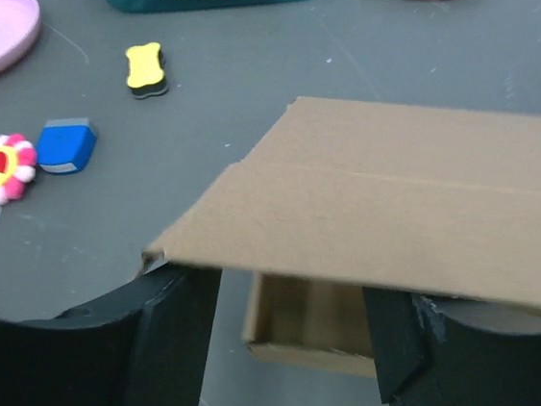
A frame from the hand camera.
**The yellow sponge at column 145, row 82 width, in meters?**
~0.035 m

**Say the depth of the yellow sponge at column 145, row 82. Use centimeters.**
~38.6 cm

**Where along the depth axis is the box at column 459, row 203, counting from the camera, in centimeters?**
~12.7 cm

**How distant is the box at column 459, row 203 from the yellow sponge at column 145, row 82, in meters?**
~0.350 m

